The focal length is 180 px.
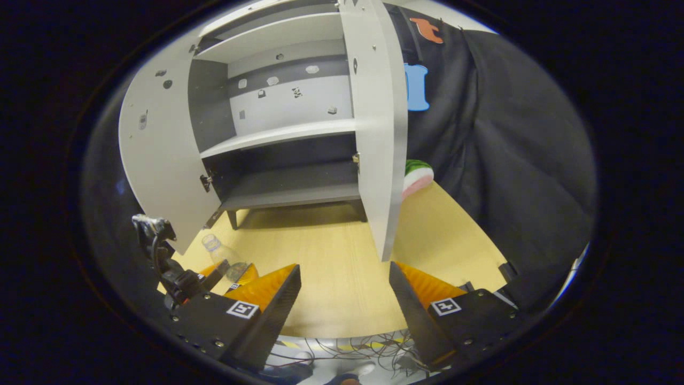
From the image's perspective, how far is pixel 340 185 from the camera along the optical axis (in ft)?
1.730

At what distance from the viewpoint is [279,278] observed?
117mm

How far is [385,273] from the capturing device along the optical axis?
1.223ft

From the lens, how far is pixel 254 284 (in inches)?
3.98

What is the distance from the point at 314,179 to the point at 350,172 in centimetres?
13.0

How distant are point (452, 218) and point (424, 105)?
592mm

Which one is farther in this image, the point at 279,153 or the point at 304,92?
the point at 279,153

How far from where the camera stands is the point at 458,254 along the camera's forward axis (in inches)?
14.81

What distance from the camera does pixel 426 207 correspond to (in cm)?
55.8

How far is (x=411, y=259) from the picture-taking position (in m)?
0.398

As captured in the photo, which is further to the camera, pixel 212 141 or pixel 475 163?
pixel 475 163

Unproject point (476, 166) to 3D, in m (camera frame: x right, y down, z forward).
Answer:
(0.794, -0.203, 0.769)

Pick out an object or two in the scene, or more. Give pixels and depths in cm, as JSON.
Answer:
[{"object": "watermelon-slice toy", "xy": [417, 177], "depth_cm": 55.1}]

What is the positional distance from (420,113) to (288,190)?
69.9 cm

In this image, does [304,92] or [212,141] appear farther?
[304,92]

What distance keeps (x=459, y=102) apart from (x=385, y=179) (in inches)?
33.27

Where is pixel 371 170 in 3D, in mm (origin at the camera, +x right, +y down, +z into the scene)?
(47, -49, 278)

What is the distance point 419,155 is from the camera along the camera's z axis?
800 millimetres
